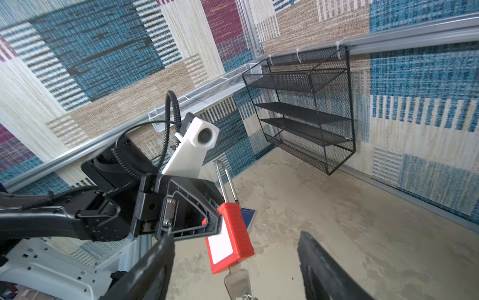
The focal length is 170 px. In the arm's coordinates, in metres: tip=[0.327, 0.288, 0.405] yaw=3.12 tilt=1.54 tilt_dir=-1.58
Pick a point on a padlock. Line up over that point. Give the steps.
Padlock: at (230, 247)
Going straight down, the gripper lands: below the image
Gap right in the image ≈ -0.019 m
Gap up in the image ≈ 0.029 m
Image right, in the arm's axes = (cos(yaw), sin(yaw)) = (cos(3.12), sin(3.12)) = (-1.000, 0.022)
Image up, in the arm's axes = (-sin(yaw), cos(yaw)) = (-0.022, -1.000)
Move = gap right * image right + gap up * image up = -0.019 * (-1.000, 0.022) + 0.029 * (-0.022, -1.000) = (0.018, -0.029) m
Target = tip + move = (0.327, 0.288) + (0.018, -0.029) = (0.345, 0.259) m
Length of the move = sqrt(0.018^2 + (-0.029)^2) = 0.034 m
Lined up before the move (within 0.02 m)? 0.034 >= 0.02, so no
